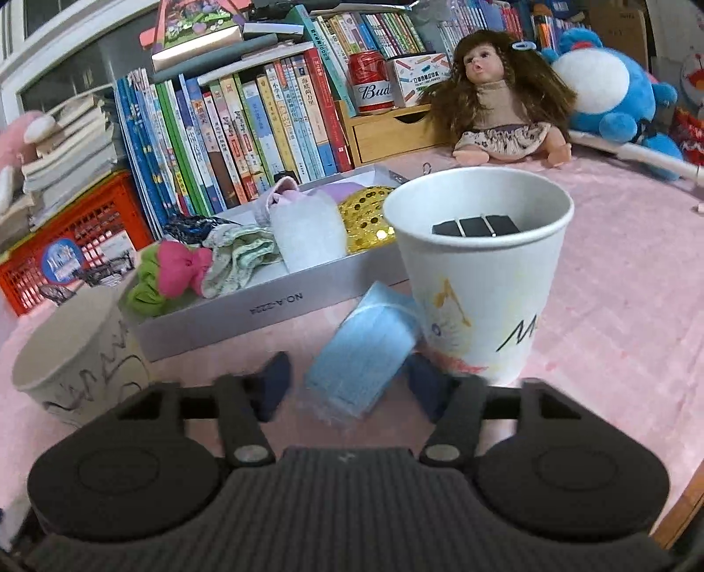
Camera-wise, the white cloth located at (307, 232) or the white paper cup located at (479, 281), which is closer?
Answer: It's the white paper cup.
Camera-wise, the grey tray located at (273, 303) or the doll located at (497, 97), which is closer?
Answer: It's the grey tray.
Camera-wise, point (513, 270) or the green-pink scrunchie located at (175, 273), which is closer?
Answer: It's point (513, 270).
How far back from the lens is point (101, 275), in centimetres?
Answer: 38.7cm.
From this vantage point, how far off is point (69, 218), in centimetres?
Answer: Around 38.0cm.
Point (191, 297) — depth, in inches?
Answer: Maybe 10.0in.
